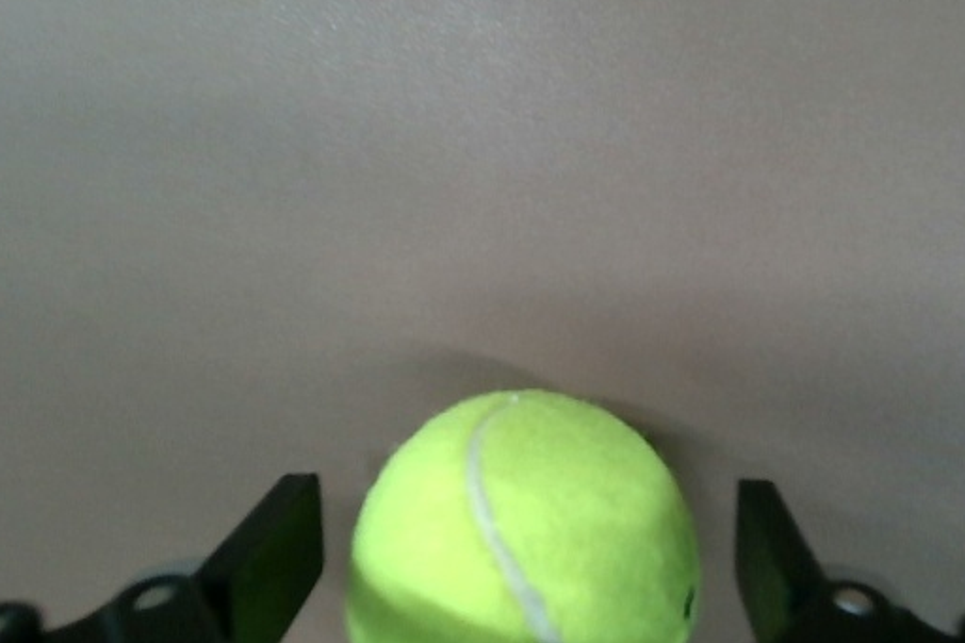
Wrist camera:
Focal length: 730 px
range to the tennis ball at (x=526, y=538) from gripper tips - 5 cm
